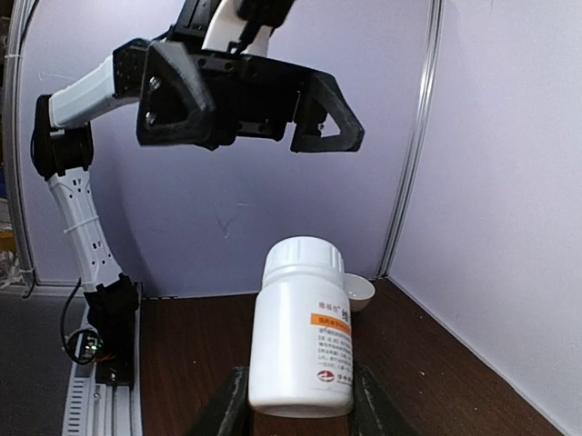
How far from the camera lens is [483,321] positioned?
0.622m

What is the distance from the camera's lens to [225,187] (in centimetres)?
69.1

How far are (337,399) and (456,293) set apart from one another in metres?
0.774

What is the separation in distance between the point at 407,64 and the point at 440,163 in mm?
295

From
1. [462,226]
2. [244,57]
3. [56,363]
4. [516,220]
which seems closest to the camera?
[244,57]

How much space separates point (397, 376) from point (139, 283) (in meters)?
0.624

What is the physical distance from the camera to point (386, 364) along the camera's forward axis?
1.845 ft

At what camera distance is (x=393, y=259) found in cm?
94.7

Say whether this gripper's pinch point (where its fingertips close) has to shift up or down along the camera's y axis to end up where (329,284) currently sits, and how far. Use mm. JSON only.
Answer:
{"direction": "up", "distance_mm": 33}

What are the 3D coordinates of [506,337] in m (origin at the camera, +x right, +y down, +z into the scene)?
(0.483, 0.280, 0.557)

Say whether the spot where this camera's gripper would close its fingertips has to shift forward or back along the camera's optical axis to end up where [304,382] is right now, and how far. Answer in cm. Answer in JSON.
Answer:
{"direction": "back", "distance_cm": 2.2}

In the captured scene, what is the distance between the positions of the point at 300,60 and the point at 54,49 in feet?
1.771

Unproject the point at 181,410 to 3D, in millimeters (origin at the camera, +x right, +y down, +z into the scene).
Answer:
(-179, 305, 395)

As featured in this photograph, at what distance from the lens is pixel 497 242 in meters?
0.608

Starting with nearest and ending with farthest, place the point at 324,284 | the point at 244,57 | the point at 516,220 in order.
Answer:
1. the point at 324,284
2. the point at 244,57
3. the point at 516,220

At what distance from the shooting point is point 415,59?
0.757 meters

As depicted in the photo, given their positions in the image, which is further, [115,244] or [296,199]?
[296,199]

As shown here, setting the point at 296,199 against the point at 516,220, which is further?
the point at 296,199

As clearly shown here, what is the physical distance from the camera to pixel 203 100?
0.127m

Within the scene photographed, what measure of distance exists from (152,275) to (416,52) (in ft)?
3.057

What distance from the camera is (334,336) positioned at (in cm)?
8.2

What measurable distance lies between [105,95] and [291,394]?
0.359 m

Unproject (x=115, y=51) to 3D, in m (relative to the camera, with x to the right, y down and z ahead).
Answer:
(-0.198, -0.181, 0.265)

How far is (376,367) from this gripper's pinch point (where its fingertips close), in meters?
0.548

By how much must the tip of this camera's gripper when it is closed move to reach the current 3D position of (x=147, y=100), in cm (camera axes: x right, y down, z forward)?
(-9.0, -12.3, 6.9)

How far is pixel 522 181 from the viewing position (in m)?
0.549

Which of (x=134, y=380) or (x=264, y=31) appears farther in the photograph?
(x=134, y=380)
